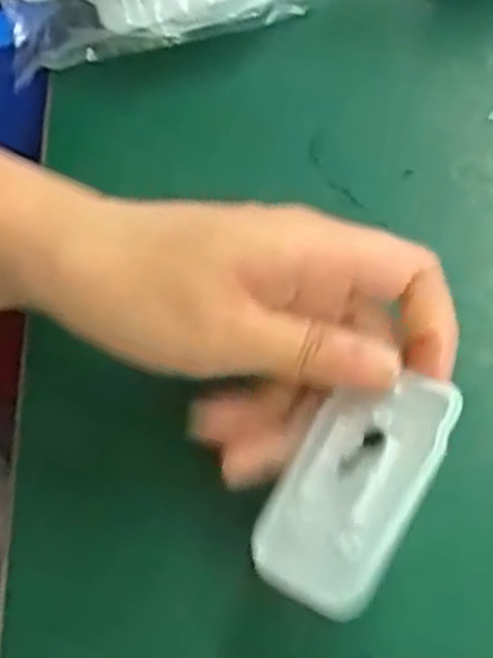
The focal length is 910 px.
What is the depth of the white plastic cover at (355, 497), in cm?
25.6
